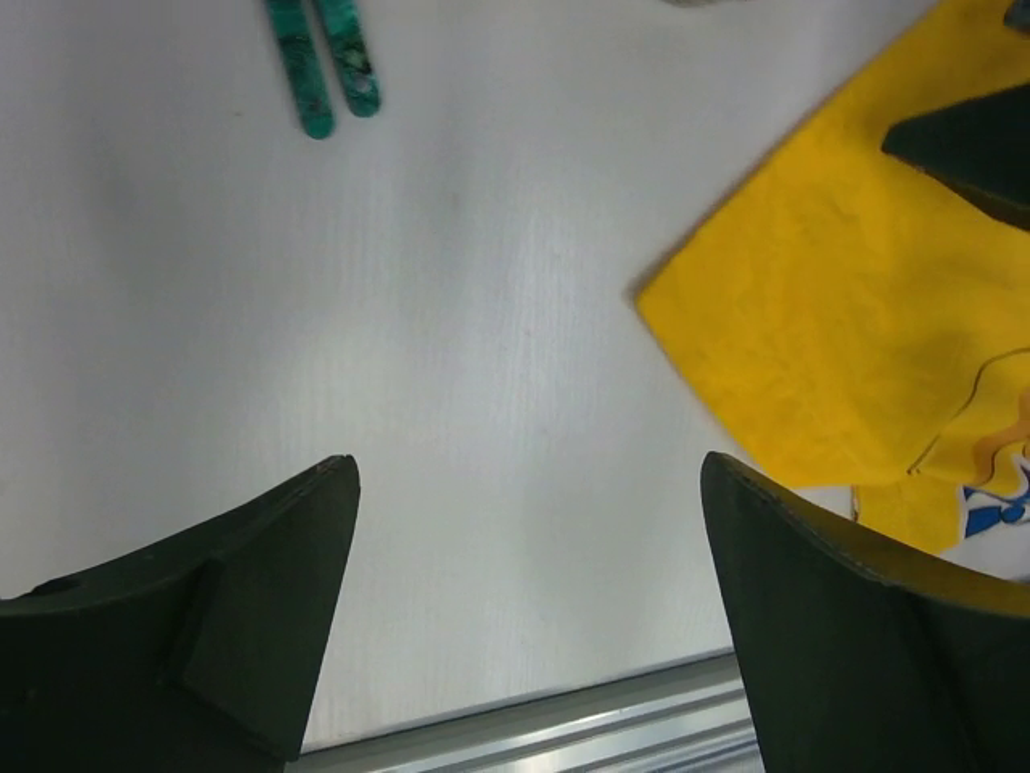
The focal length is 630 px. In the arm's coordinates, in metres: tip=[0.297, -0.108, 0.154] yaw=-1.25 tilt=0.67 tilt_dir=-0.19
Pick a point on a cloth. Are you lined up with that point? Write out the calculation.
Cloth: at (842, 313)
Going straight down, the gripper lands at: (414, 344)
Offset right in the image ≈ 0.238 m
Offset up in the image ≈ -0.002 m
Image right, in the arm's axes = (cos(yaw), sin(yaw)) = (cos(-1.25), sin(-1.25)) = (0.315, -0.949)
Image up, in the arm's axes = (-sin(yaw), cos(yaw)) = (0.949, 0.315)
Move = offset right × image right + offset up × image up = 0.238 × (0.315, -0.949) + (-0.002) × (0.949, 0.315) = (0.073, -0.226) m
New position = tip + move = (0.297, -0.108) + (0.073, -0.226) = (0.370, -0.334) m
Length of the move = √(0.073² + (-0.226)²) = 0.237 m
Lined up (within 0.02 m)? 0.237 ≥ 0.02, so no
